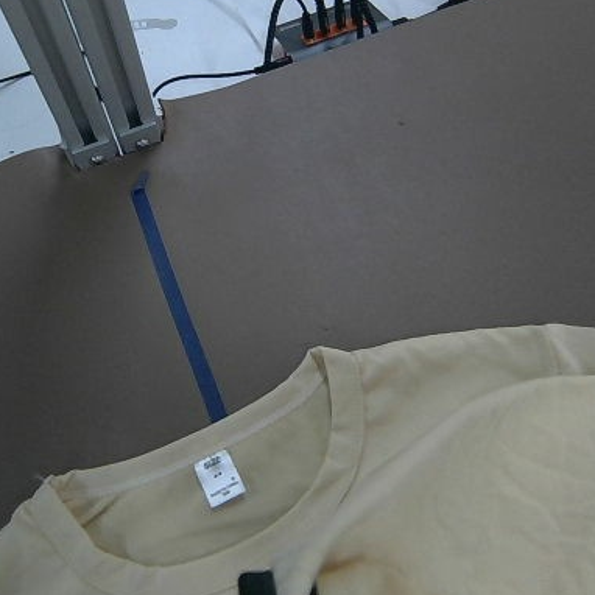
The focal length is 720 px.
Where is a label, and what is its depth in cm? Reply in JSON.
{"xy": [218, 477], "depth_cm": 39.3}
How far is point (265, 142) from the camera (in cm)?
49.3
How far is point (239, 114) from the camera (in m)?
0.505
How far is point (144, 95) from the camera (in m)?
0.452
